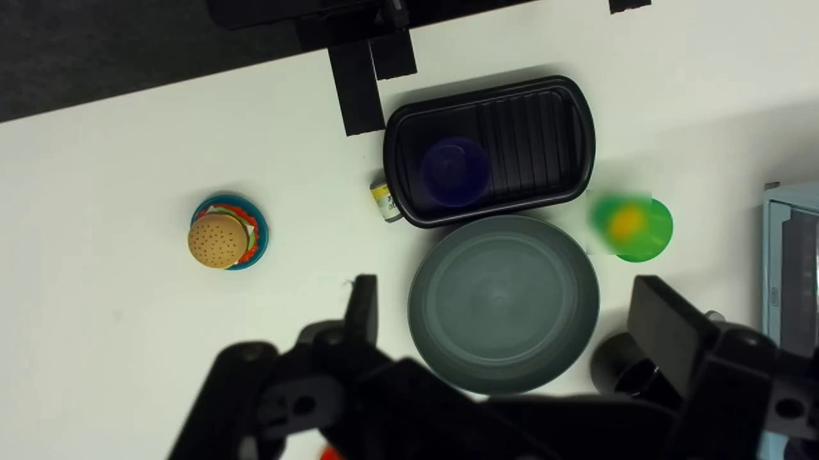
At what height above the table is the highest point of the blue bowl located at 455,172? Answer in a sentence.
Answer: It reaches 7.4 cm.
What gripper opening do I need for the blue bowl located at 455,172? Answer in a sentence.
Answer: That'd be about 7.8 cm.
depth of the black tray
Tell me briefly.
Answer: 58.9 cm or so.
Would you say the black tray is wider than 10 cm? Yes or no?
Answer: yes
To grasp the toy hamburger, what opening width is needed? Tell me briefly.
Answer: Looks like 9.8 cm.
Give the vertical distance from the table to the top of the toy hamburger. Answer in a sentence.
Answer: It reaches 6.6 cm.
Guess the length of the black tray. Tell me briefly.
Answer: close to 26.0 cm
